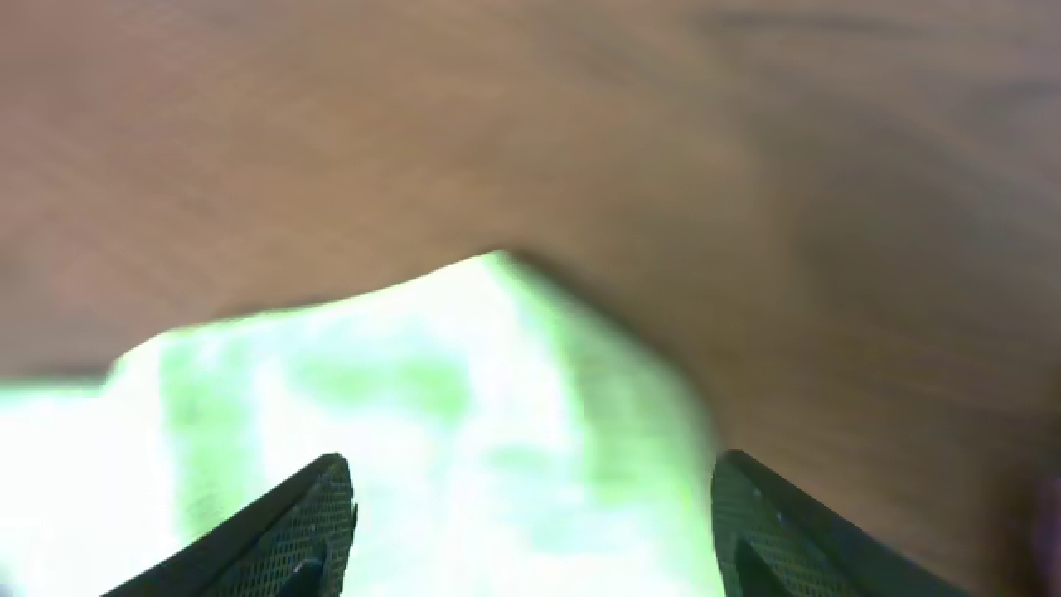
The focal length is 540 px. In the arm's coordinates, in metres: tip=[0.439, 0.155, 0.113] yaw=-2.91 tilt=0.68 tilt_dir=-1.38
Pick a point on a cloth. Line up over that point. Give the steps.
Cloth: pixel (514, 425)
Where the gripper would land: (515, 462)
Error right in the picture ~ -0.001 m
Error up in the picture ~ 0.015 m
Picture right, in the arm's axes = (cos(yaw), sin(yaw)) = (cos(-2.91), sin(-2.91)) = (-0.973, -0.230)
Picture up, in the arm's axes = (-sin(yaw), cos(yaw)) = (0.230, -0.973)
Move = error right * picture right + error up * picture up = -0.001 * (-0.973, -0.230) + 0.015 * (0.230, -0.973) = (0.004, -0.014) m
New position = tip + move = (0.439, 0.155) + (0.004, -0.014) = (0.443, 0.141) m
Distance to move = sqrt(0.004**2 + (-0.014)**2) = 0.015 m
Already lined up (within 0.02 m)? 0.015 < 0.02, so yes
